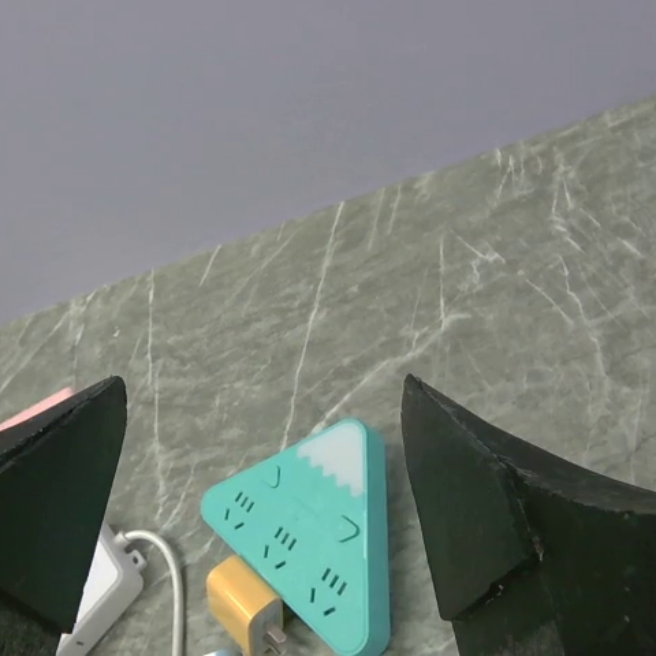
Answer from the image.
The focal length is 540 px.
Is the list [the white power strip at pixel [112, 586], the yellow plug] already sorted by image x from largest to smallest, with x growing rightward?

no

Starting at the white power strip in the picture, which horizontal direction leads away from the yellow plug, left or right?

left

